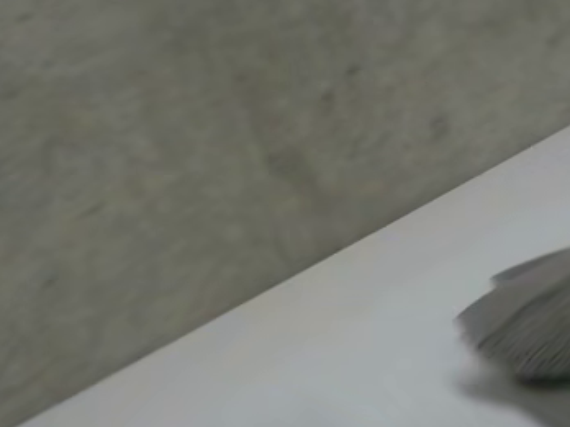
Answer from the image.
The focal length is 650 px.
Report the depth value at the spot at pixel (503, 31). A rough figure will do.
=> About 72 cm.
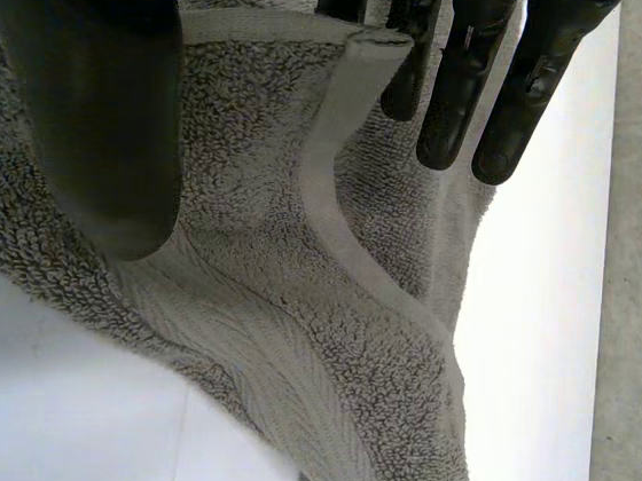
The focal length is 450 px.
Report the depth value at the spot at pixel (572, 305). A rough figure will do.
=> About 48 cm.
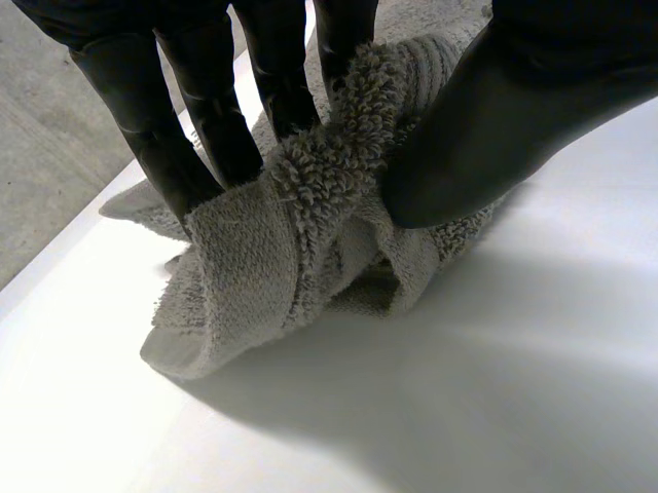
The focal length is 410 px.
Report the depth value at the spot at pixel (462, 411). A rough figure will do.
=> About 13 cm.
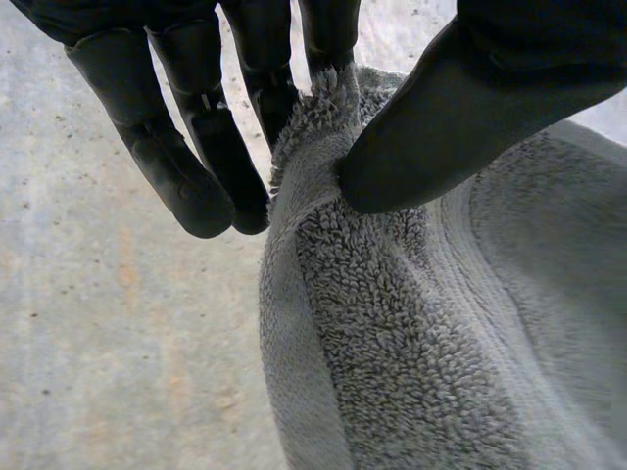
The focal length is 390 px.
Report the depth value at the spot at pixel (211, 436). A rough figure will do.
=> About 46 cm.
